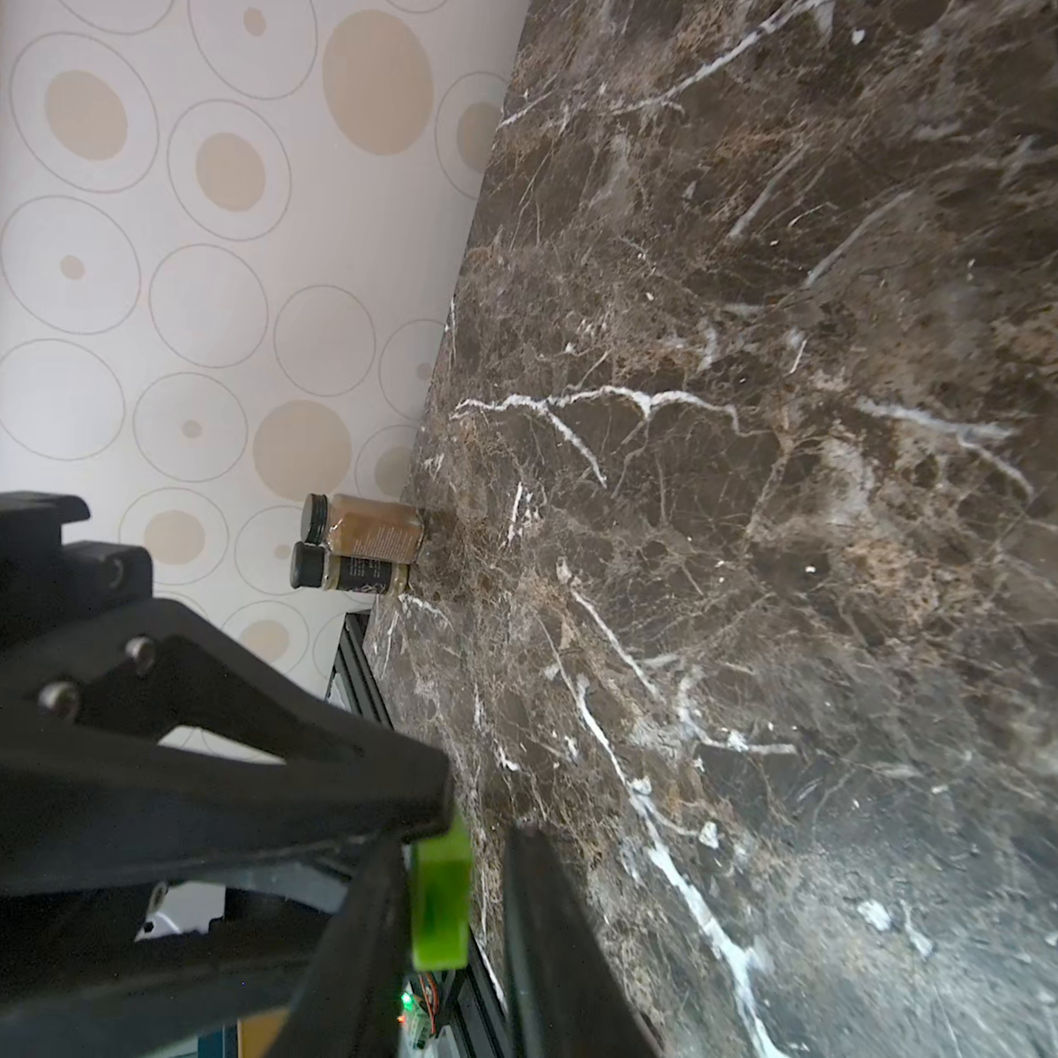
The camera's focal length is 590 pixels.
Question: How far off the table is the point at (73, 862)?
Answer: Its height is 22.1 cm.

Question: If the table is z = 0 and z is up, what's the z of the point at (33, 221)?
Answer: Its height is 34.8 cm.

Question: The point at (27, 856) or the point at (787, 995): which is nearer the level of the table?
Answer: It's the point at (787, 995).

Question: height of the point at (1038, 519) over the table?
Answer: Its height is 0.0 cm.

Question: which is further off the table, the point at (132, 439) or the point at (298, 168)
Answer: It's the point at (132, 439).

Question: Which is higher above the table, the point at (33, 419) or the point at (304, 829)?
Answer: It's the point at (33, 419).

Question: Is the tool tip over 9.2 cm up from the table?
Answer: Yes

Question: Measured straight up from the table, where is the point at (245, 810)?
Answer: It's 20.0 cm up.

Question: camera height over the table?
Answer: It's 21.6 cm up.

